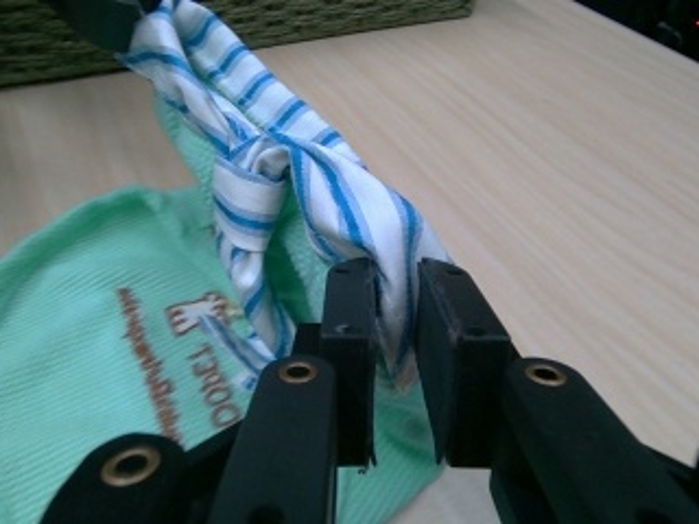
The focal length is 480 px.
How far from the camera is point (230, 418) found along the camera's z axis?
16.6 cm

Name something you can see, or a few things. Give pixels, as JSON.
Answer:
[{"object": "striped cloth", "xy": [289, 186]}]

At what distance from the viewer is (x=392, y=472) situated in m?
0.16

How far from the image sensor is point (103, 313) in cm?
18.9

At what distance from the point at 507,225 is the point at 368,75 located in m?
0.16

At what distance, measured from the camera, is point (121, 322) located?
187mm

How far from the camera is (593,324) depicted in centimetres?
20.9

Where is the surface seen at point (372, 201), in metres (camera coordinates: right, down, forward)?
(0.005, -0.012, 0.094)

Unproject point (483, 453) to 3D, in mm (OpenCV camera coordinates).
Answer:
(21, 30, 74)

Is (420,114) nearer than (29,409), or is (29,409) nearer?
(29,409)

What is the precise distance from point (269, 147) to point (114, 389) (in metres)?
0.12

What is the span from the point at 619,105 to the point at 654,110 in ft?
0.08

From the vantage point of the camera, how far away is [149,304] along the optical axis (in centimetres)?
19.4

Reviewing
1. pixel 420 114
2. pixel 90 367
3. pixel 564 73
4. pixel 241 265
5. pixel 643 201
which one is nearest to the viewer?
pixel 241 265

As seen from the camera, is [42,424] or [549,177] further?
[549,177]

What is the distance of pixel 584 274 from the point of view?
0.23m

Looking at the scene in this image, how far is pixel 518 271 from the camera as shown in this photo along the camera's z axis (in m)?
0.22

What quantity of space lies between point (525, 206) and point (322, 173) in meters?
0.19
